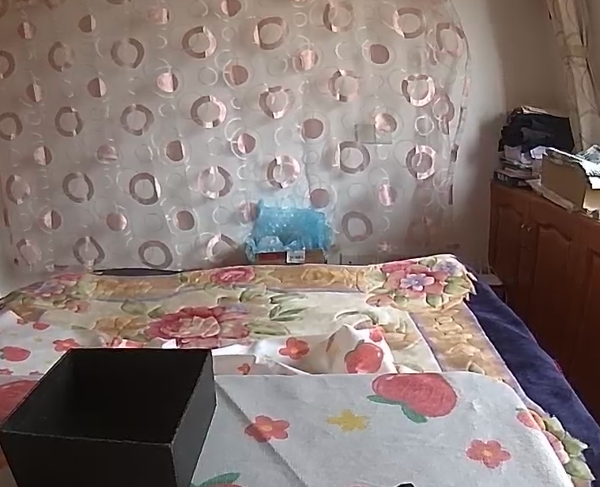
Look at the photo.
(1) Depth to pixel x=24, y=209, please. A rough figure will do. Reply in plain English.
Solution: Relative to the camera, pixel x=24, y=209 sits at a depth of 2.1 meters.
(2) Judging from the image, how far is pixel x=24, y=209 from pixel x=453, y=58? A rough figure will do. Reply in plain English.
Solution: From pixel x=24, y=209 to pixel x=453, y=58 it is 2.1 meters.
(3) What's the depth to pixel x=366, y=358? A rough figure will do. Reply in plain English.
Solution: Pixel x=366, y=358 sits 0.8 meters from the camera.
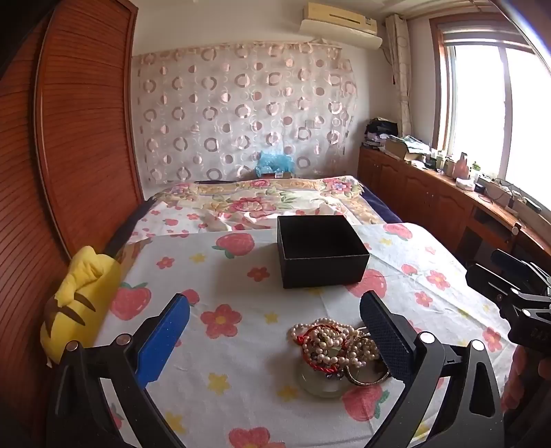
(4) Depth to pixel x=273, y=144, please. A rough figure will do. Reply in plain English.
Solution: Relative to the camera, pixel x=273, y=144 sits at a depth of 2.0 meters.
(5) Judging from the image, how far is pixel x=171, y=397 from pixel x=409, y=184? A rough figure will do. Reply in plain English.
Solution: From pixel x=171, y=397 to pixel x=409, y=184 it is 1.9 meters.
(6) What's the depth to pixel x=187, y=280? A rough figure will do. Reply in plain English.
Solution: Pixel x=187, y=280 sits 0.3 meters from the camera.
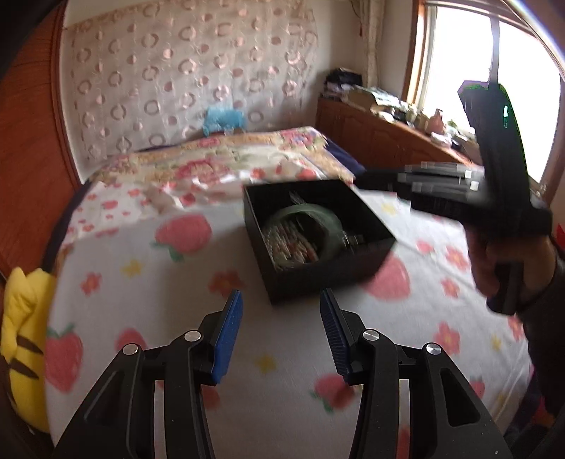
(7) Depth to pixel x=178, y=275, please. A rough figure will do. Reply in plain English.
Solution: Relative to the camera, pixel x=178, y=275 sits at a depth of 0.2 meters.
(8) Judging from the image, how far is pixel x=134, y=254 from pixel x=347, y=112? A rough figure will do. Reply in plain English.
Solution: From pixel x=134, y=254 to pixel x=347, y=112 it is 1.9 meters.
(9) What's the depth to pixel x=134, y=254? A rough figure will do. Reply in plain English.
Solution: Pixel x=134, y=254 sits 0.2 meters from the camera.
